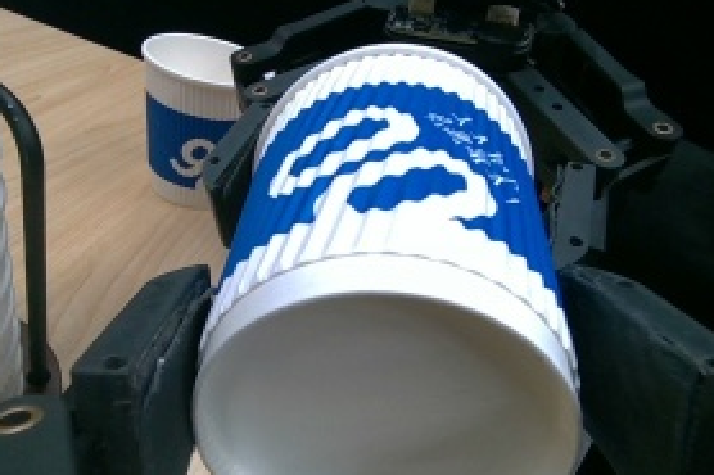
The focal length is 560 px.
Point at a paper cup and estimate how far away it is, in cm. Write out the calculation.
Pixel: (389, 432)
Edges: (207, 328), (552, 279)
Size in pixels = sqrt((552 - 207)^2 + (328 - 279)^2) = 348 px
True size ≈ 4.8 cm
Distance = focal length * true size / size in pixels = 560 * 4.8 / 348 = 7.7 cm
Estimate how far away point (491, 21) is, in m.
0.175
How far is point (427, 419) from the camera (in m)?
0.075
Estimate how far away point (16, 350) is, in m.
0.202
